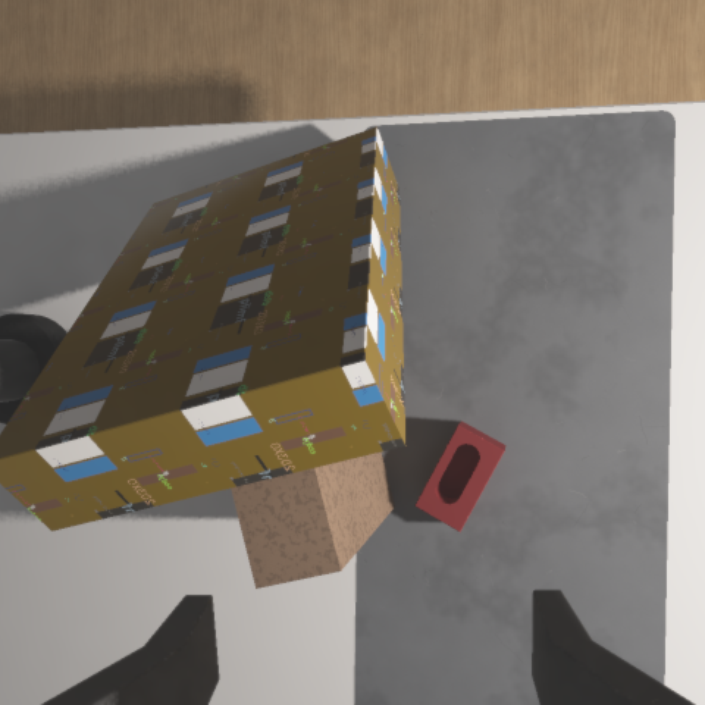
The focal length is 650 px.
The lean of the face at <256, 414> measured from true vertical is 51 deg.
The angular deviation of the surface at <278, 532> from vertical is 90 deg.
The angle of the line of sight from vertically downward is 15 deg.
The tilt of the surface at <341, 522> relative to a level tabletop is 90 deg.
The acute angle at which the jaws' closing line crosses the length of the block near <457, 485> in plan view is 61 deg.
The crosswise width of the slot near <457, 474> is 0.018 meters.
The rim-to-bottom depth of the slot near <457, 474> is 0.018 meters.
